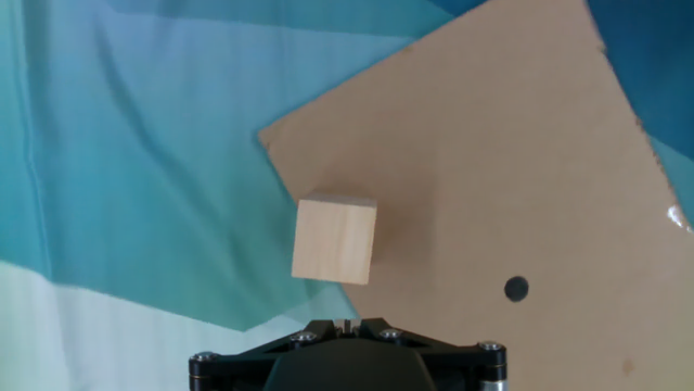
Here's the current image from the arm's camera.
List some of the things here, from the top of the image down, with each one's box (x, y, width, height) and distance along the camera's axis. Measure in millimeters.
brown cardboard sheet: [260, 0, 434, 391]; 416 mm
wooden cube: [292, 194, 84, 91]; 364 mm

